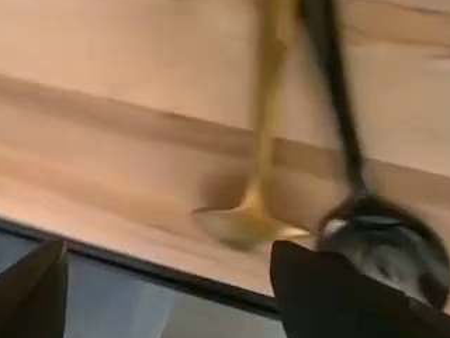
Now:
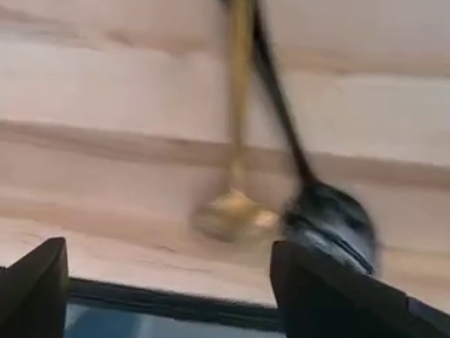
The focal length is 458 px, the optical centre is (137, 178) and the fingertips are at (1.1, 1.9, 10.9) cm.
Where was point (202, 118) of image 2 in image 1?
[218, 96]
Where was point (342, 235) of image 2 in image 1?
[400, 262]
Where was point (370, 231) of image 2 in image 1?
[446, 263]
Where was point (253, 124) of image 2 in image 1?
[289, 109]
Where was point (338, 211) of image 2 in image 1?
[398, 235]
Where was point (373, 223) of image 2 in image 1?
[449, 254]
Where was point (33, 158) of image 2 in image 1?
out of view
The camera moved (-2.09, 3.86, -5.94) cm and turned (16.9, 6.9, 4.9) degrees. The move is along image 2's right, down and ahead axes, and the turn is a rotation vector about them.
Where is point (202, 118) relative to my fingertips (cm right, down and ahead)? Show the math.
In image 1: (218, 96)
Lens distortion: small
Without the rotation = (218, 96) rotated by (-16.9, -6.9, -4.9) degrees = (160, 228)
Disparity in y = 228 - 118 = 110 px
Pixels from centre = 228 - 178 = 50 px
Depth = (focal length * move down - pixels from centre * move ahead) / disparity = (458 * 3.86 - 50 * (-5.94)) / 110 = (1767.88 - (-297)) / 110 = 2064.88 / 110 = 18.8 cm
Right of the camera = (x - centre x) * depth / focal length = (202 - 137) * 18.8 / 458 = 2.7 cm
Down from the camera = (y - centre y) * depth / focal length = (118 - 178) * 18.8 / 458 = -2.5 cm
Offset = (right, down, depth) - fingertips = (2.7, -2.5, 18.8) - (1.1, 1.9, 10.9) = (1.6, -4.4, 7.9) cm
Between the fingers? no
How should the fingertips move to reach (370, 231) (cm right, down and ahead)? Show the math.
In image 1: (446, 263)
Lens distortion: small
Without the rotation = (446, 263) rotated by (-16.9, -6.9, -4.9) degrees = (407, 376)
Disparity in y = 376 - 231 = 145 px
Pixels from centre = 376 - 178 = 198 px
Depth = (focal length * move down - pixels from centre * move ahead) / disparity = (458 * 3.86 - 198 * (-5.94)) / 145 = (1767.88 - (-1176.12)) / 145 = 2944 / 145 = 20.3 cm
Right of the camera = (x - centre x) * depth / focal length = (370 - 137) * 20.3 / 458 = 10.3 cm
Down from the camera = (y - centre y) * depth / focal length = (231 - 178) * 20.3 / 458 = 2.3 cm
Offset = (right, down, depth) - fingertips = (10.3, 2.3, 20.3) - (1.1, 1.9, 10.9) = (9.2, 0.4, 9.4) cm
Between the fingers? no
